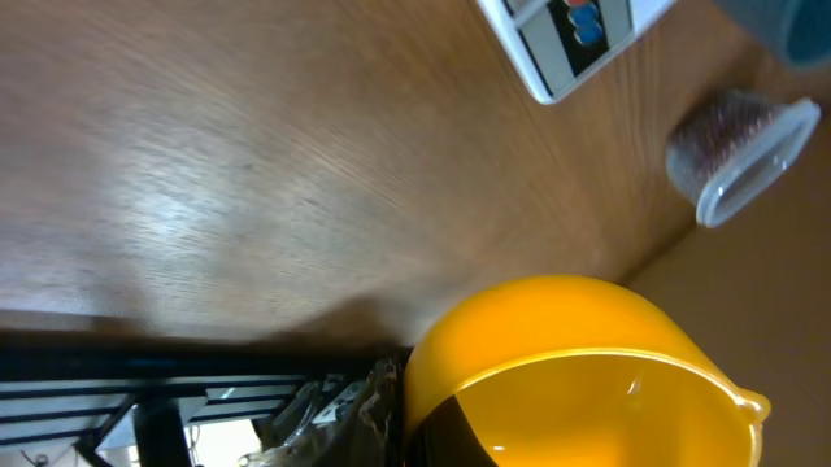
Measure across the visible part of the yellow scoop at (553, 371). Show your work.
Actual span ≈ 5.9 cm
Endpoints: (405, 371), (719, 371)
Span in pixels = 719 − 405 = 314 px
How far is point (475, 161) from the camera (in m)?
0.285
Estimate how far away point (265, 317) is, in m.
0.285
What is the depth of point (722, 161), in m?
0.380
